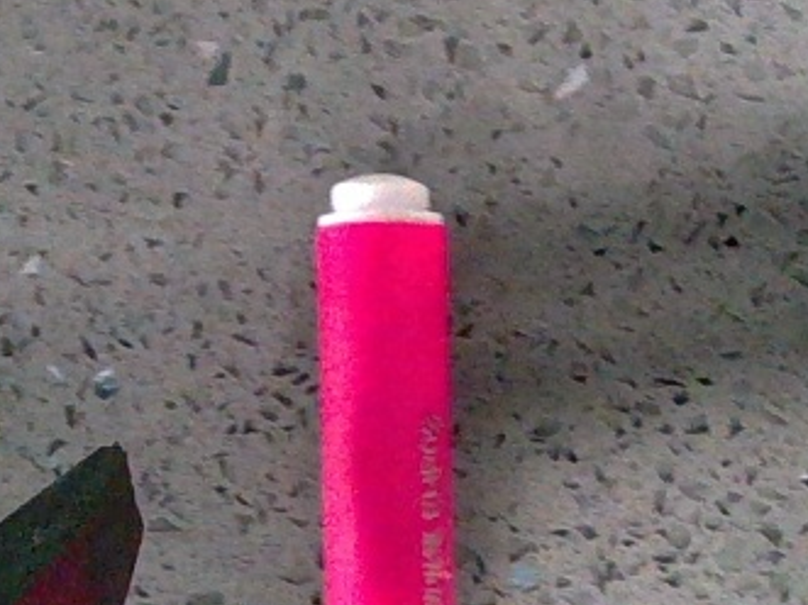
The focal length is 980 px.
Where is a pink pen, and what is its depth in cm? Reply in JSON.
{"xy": [391, 591], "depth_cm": 10.9}
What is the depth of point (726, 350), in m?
0.116
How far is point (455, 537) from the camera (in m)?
0.120
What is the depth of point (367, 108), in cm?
12.2
